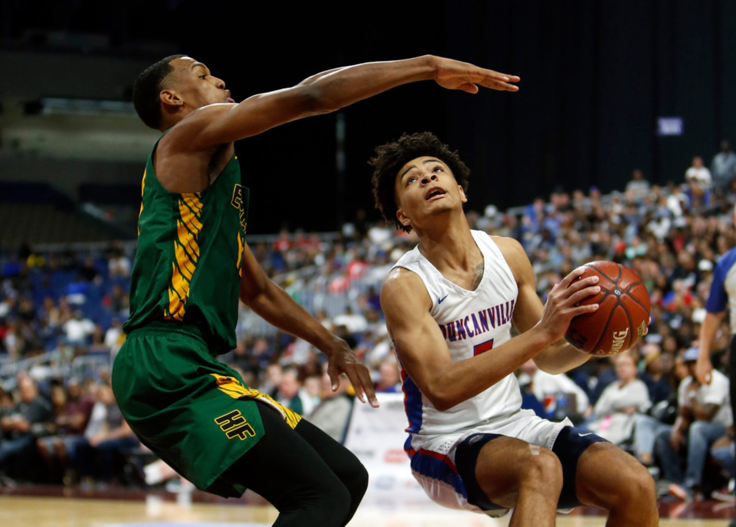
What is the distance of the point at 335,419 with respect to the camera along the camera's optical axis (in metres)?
7.94

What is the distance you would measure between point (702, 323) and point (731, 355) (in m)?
0.72

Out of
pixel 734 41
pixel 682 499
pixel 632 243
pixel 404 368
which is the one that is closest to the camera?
pixel 404 368

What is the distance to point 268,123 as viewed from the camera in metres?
2.67

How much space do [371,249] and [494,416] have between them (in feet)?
46.9

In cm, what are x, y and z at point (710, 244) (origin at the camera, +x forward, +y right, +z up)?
(1167, 460, 26)

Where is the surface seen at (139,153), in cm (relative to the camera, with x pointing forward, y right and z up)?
(3002, -790, 380)

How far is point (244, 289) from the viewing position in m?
3.40

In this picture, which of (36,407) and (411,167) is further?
(36,407)

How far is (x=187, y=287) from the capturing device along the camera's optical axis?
2.81 m

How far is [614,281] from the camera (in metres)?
2.94

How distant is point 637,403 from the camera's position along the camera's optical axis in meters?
7.66

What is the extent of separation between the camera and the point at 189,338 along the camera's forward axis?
9.20 feet

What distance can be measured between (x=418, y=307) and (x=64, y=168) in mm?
27567

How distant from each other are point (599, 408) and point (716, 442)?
3.62 ft

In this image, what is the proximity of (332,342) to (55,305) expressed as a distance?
17.4 m

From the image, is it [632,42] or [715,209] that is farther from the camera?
[632,42]

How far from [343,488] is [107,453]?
8244 mm

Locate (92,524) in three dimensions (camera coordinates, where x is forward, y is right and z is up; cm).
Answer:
(662, -210, -199)

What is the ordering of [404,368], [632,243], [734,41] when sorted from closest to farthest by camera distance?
[404,368]
[632,243]
[734,41]

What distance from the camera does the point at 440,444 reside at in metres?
3.28

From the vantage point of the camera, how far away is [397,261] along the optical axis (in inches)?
138

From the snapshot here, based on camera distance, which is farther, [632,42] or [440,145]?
[632,42]
